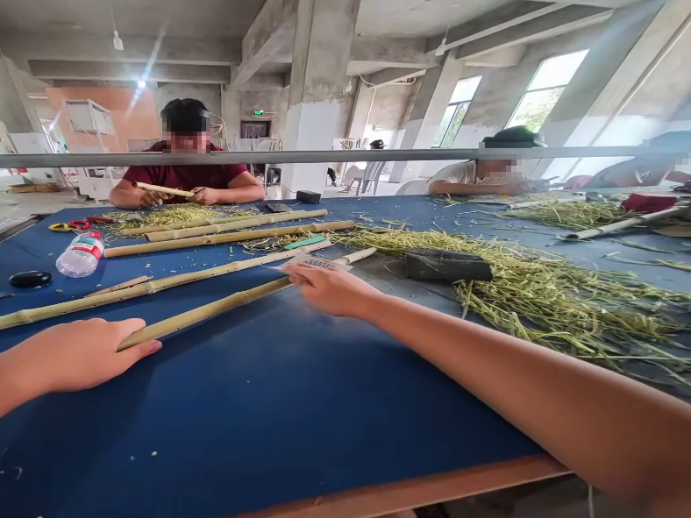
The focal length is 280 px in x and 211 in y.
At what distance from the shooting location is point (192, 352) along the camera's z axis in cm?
27.2

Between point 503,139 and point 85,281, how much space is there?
6.578 feet

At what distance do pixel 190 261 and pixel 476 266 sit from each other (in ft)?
1.75

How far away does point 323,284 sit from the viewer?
0.38m

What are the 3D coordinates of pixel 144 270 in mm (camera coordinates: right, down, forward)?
(-375, 27, 438)

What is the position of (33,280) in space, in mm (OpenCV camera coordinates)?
(-524, 44, 319)

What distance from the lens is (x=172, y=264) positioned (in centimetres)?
47.8

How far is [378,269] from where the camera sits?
0.60m

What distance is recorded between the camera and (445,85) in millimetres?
6918

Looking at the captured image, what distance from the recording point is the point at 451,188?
166.0 centimetres

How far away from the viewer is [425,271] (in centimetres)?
58.6

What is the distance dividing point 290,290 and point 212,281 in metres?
0.14

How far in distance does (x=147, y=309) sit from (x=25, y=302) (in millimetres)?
210

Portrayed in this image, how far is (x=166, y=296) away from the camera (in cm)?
37.2

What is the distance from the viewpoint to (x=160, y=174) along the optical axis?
1035 mm

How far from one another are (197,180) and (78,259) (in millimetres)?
903

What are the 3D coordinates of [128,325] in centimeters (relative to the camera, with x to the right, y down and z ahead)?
(-22.9, 9.7, 23.6)
